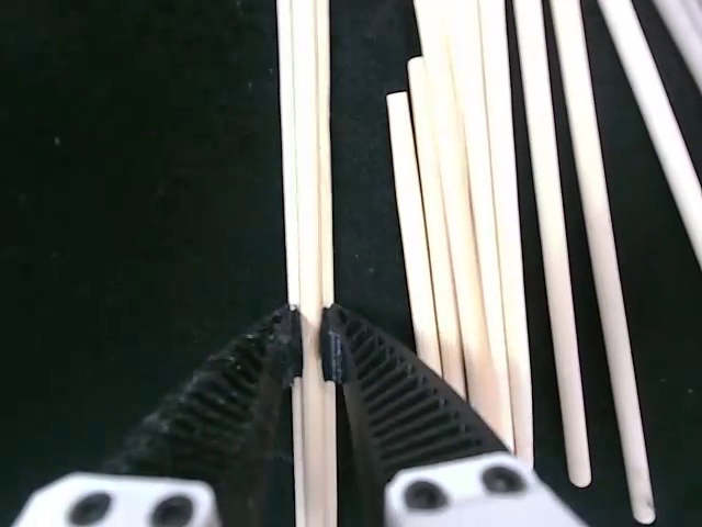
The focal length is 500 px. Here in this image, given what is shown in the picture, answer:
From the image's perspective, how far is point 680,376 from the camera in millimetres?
133

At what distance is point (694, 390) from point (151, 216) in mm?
148

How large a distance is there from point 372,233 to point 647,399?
87 millimetres

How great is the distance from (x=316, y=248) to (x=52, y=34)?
0.252 ft

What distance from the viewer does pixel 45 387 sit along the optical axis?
5.04 inches

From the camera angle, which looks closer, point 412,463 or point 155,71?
point 412,463

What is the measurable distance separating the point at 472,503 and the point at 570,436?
0.074m

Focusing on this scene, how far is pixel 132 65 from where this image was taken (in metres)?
0.114

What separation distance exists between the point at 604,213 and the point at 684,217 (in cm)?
2.1

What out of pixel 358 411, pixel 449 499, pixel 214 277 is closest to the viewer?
pixel 449 499

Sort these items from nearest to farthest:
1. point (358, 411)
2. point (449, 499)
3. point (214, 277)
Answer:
point (449, 499) < point (358, 411) < point (214, 277)

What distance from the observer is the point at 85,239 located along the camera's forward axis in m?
0.121

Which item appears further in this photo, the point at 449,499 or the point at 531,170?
the point at 531,170

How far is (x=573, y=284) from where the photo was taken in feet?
0.416

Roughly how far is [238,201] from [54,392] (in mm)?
69

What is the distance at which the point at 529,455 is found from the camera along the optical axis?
5.24 inches

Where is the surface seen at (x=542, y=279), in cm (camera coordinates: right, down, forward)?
(5.0, 0.6, 12.6)

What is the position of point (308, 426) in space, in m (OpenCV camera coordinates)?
(-0.009, 0.044, 0.128)

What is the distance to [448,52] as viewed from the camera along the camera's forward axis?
0.115m

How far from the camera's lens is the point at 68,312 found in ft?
0.408

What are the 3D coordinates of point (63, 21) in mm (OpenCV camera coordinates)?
(-63, -53, 112)

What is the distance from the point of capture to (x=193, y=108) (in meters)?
0.116
